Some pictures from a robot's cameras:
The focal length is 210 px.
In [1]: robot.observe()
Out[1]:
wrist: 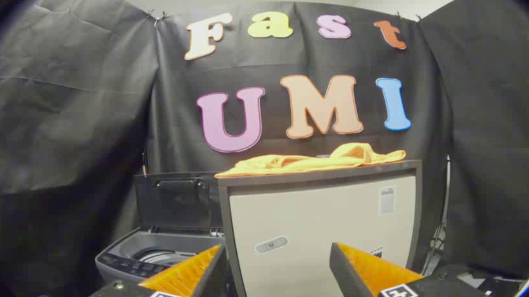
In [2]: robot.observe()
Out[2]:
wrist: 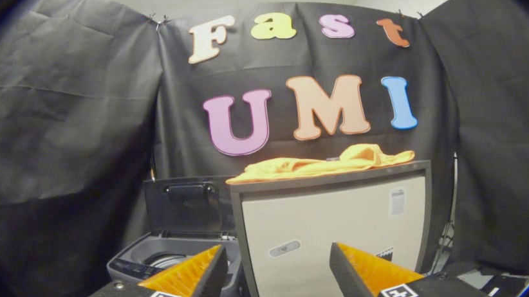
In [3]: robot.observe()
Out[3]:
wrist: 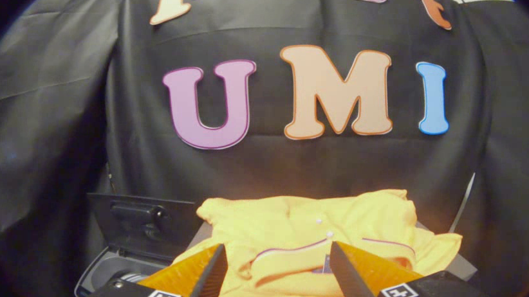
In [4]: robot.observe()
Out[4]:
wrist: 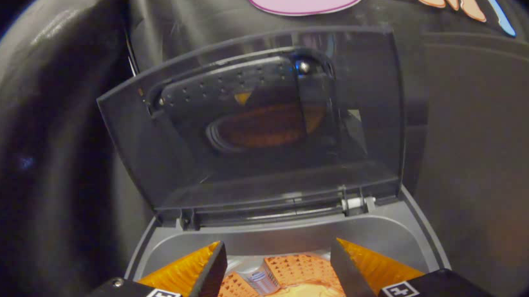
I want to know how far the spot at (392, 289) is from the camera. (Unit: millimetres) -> 57
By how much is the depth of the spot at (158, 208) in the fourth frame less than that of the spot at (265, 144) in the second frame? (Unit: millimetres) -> 580
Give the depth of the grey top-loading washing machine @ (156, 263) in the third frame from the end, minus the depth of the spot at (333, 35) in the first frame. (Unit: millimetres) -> -377
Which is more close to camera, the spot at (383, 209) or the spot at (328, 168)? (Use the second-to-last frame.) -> spot at (383, 209)
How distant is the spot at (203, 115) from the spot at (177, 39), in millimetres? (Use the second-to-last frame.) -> 316
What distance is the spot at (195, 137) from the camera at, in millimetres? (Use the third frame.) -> 629
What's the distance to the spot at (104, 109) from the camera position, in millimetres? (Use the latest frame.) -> 206
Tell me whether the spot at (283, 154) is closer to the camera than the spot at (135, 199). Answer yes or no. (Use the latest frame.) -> Yes
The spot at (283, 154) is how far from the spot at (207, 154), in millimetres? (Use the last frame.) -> 84
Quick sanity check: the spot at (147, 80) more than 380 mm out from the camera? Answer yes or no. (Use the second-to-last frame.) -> Yes
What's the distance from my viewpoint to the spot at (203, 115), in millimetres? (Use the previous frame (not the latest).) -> 611
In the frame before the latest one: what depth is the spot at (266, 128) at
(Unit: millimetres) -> 597
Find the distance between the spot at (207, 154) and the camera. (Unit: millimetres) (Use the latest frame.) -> 227
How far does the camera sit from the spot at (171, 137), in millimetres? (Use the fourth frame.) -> 219
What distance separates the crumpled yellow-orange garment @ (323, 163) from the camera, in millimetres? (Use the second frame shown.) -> 368
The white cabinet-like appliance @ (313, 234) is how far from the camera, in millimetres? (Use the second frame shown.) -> 313
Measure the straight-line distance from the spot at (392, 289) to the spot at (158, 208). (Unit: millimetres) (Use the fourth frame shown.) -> 307
